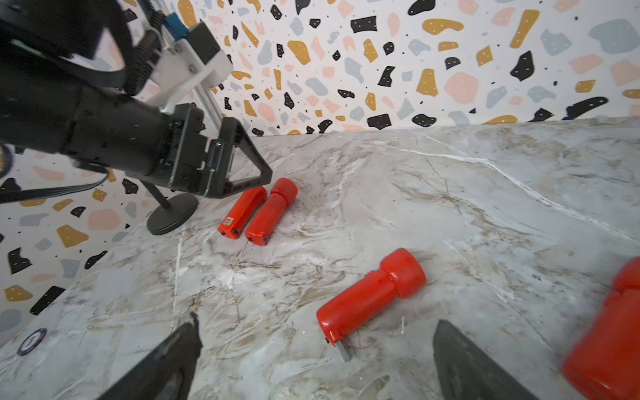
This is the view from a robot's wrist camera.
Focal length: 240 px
Along the camera's viewing axis, the surface at (346, 91) is 579 mm out.
From the viewpoint of this photo, the surface at (528, 292) is 247 mm away.
In camera coordinates, the surface at (424, 29) has a depth of 445 mm.
Between the surface at (222, 241) and the surface at (465, 349), the greater distance from the camera belongs to the surface at (222, 241).
The estimated depth of the surface at (589, 184) from the camera is 313 mm.
Measured from the camera, the surface at (366, 211) is 391 mm away.
